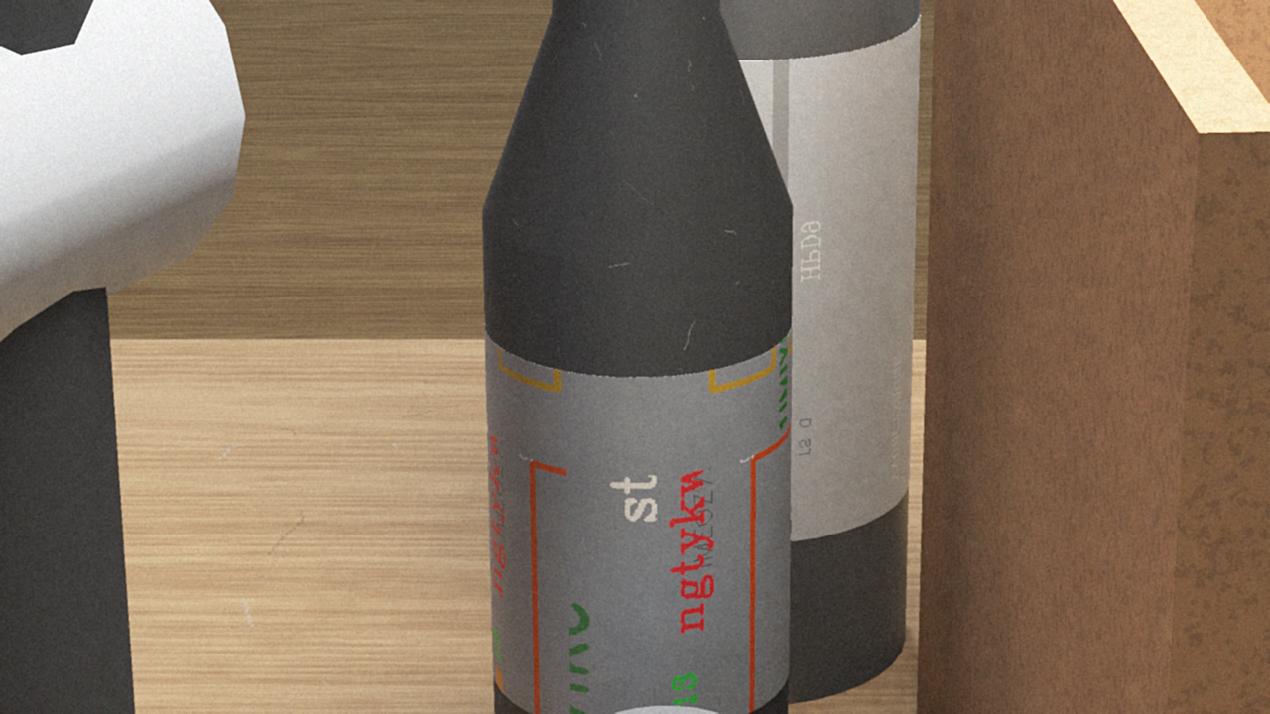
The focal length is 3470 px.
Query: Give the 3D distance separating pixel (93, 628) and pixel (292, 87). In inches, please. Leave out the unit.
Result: 133.1
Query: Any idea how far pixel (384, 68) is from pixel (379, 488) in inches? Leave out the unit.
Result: 121.9
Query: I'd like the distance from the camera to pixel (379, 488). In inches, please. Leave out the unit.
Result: 35.0
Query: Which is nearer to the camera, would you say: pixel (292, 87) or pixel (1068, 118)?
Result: pixel (1068, 118)
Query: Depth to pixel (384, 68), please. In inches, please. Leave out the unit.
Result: 155.7
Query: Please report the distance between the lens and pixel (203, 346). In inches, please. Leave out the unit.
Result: 38.7
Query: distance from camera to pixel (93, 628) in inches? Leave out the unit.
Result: 21.2
